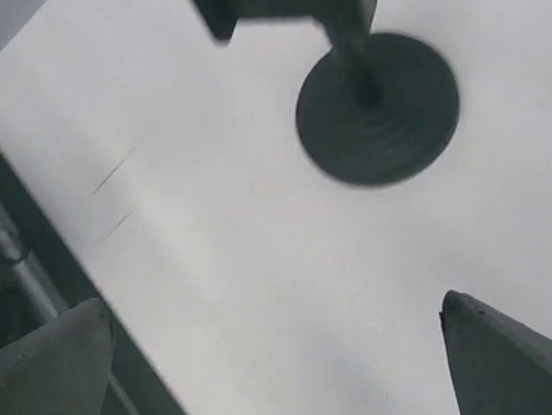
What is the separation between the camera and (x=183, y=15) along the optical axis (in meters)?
0.500

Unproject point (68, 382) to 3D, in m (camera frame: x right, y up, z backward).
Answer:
(-0.042, -0.035, -0.117)

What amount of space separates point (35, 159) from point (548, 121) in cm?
40.2

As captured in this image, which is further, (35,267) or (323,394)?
(35,267)

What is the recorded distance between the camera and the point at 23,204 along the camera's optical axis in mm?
497

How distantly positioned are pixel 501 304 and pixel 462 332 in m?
0.227

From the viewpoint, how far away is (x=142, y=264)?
17.11 inches

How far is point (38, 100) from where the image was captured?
20.90 inches

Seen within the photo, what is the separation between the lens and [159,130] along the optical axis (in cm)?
47.0

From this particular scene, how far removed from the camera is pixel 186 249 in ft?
1.393

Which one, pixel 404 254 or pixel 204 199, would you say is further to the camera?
pixel 204 199

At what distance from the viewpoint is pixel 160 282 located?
0.423 metres

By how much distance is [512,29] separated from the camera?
39.1 cm

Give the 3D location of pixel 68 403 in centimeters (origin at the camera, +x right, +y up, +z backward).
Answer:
(-4.2, -4.0, -11.7)

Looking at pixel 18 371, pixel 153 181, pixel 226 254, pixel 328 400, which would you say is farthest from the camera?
pixel 153 181

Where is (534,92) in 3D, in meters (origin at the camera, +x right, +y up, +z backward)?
(0.163, 0.072, -0.371)

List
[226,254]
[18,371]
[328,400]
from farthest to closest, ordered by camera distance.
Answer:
1. [226,254]
2. [328,400]
3. [18,371]

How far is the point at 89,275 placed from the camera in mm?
449

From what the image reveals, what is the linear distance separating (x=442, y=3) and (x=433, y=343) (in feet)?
0.771

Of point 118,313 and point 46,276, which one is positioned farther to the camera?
point 46,276

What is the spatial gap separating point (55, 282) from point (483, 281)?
319 millimetres

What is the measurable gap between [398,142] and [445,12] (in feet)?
0.349

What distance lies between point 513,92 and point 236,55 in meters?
0.209
